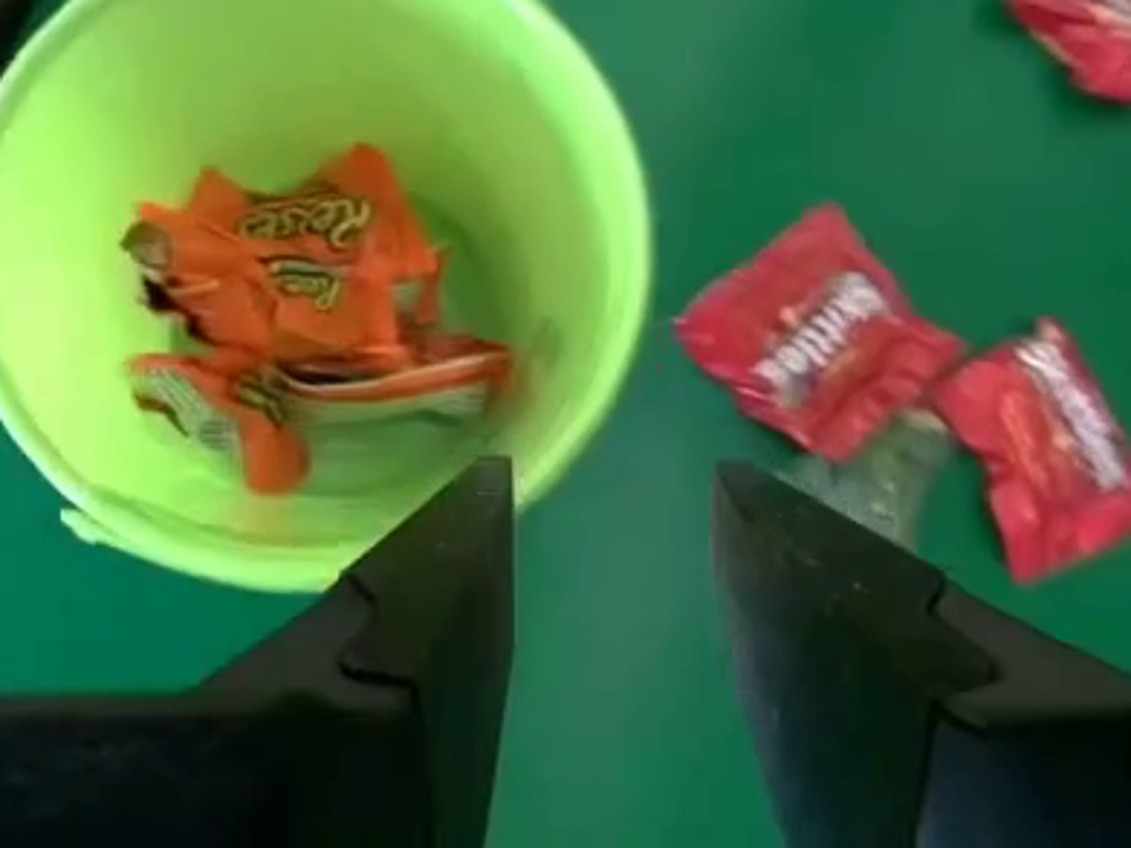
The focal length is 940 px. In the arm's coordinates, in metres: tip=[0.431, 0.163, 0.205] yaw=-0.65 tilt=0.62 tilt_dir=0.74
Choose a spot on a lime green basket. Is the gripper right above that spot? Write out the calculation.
Lime green basket: pixel (302, 36)
Spot straight below the gripper: (485, 558)
Offset right in the image ~ -0.056 m
Offset up in the image ~ 0.130 m
Image right, in the arm's axes = (cos(yaw), sin(yaw)) = (cos(-0.65), sin(-0.65)) = (0.796, -0.605)
Image up, in the arm's axes = (-sin(yaw), cos(yaw)) = (0.605, 0.796)
Move = offset right * image right + offset up * image up = -0.056 * (0.796, -0.605) + 0.130 * (0.605, 0.796) = (0.034, 0.137) m
Target = tip + move = (0.431, 0.163) + (0.034, 0.137) = (0.465, 0.300) m
Distance to move = sqrt(0.034**2 + 0.137**2) = 0.141 m
Lined up (within 0.02 m)? 0.141 >= 0.02, so no
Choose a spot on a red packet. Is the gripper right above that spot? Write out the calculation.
Red packet: pixel (1022, 403)
Spot straight below the gripper: (485, 558)
Offset right in the image ~ 0.189 m
Offset up in the image ~ 0.053 m
Image right, in the arm's axes = (cos(yaw), sin(yaw)) = (cos(-0.65), sin(-0.65)) = (0.796, -0.605)
Image up, in the arm's axes = (-sin(yaw), cos(yaw)) = (0.605, 0.796)
Move = offset right * image right + offset up * image up = 0.189 * (0.796, -0.605) + 0.053 * (0.605, 0.796) = (0.183, -0.072) m
Target = tip + move = (0.431, 0.163) + (0.183, -0.072) = (0.614, 0.091) m
Distance to move = sqrt(0.183**2 + (-0.072)**2) = 0.197 m
Lined up (within 0.02 m)? 0.197 >= 0.02, so no
